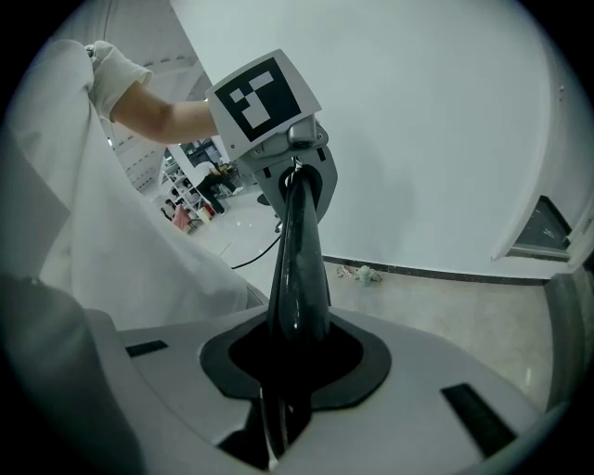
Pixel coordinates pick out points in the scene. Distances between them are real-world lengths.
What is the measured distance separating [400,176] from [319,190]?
1.720ft

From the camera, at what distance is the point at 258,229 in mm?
2062

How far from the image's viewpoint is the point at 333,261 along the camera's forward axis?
114.7 centimetres

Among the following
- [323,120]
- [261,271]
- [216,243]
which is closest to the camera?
[323,120]

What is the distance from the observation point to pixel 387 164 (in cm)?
47.9

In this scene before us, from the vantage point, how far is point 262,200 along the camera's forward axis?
1.608 meters

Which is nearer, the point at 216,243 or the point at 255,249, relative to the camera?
the point at 255,249

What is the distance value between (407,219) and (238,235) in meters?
2.225

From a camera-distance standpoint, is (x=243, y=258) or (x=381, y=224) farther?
(x=243, y=258)

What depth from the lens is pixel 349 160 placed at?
0.548 meters

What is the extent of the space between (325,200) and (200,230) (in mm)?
4120

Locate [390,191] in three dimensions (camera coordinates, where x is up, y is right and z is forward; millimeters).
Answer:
(196, 405, 551)

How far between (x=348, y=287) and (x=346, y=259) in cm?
21.4

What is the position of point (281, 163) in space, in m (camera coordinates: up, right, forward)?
(0.088, -0.023, 0.160)

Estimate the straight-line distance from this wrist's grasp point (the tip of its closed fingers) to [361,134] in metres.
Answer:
0.609

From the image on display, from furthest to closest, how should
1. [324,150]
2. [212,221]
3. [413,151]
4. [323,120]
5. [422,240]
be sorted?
1. [212,221]
2. [422,240]
3. [323,120]
4. [413,151]
5. [324,150]

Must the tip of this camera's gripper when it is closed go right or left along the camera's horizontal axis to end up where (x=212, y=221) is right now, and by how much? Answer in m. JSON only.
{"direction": "left", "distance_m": 2.371}

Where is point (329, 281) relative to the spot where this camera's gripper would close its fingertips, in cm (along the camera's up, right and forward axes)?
(-31.8, 23.7, 96.6)

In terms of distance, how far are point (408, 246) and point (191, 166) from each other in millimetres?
4656

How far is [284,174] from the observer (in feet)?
0.555

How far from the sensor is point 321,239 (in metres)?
1.026

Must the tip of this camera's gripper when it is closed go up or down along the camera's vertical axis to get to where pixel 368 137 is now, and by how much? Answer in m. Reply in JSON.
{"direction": "up", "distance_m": 0.428}

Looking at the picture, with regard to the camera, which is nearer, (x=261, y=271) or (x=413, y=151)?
(x=413, y=151)

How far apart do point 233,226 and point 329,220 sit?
2.218 metres

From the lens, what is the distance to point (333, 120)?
1.475 ft

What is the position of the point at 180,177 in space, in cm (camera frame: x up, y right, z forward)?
(158.9, -330.2, 299.5)

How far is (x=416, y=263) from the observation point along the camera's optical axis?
0.743 m
